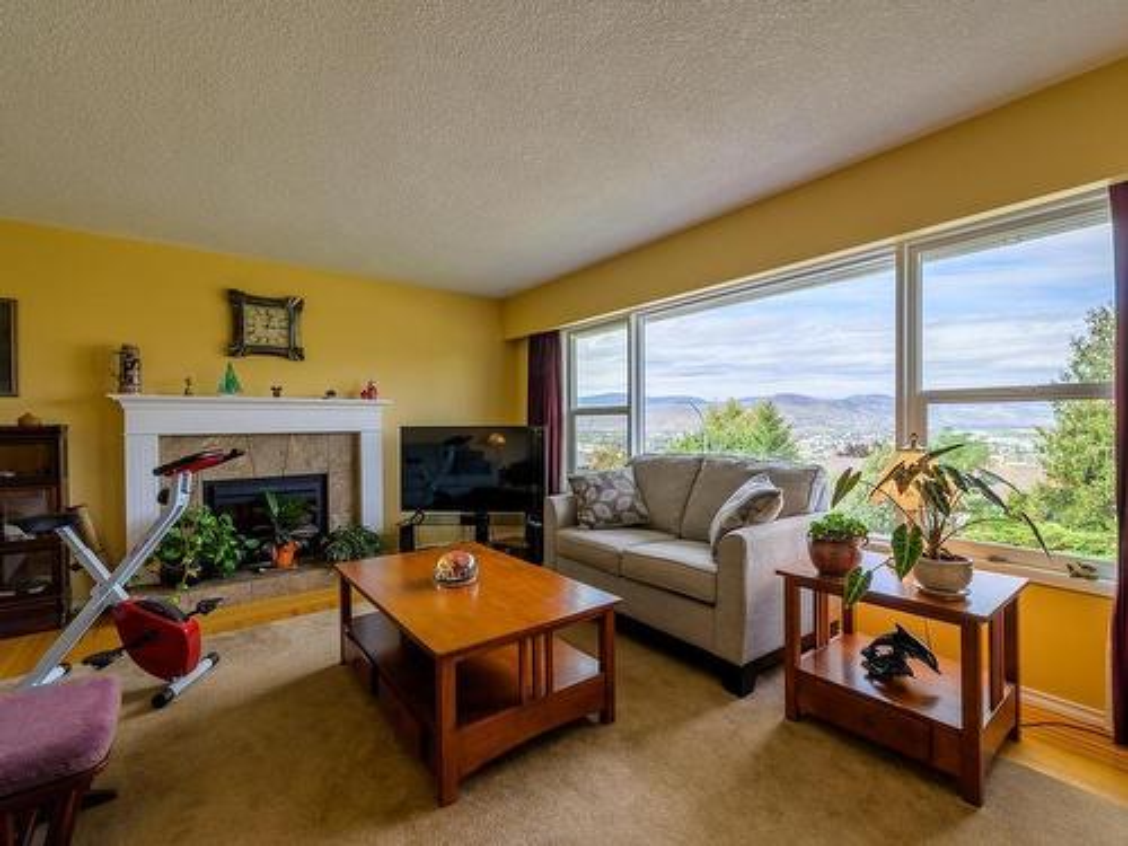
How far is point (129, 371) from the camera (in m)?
3.320
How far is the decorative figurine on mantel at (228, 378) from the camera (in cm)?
367.9
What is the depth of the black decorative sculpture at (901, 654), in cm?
197.3
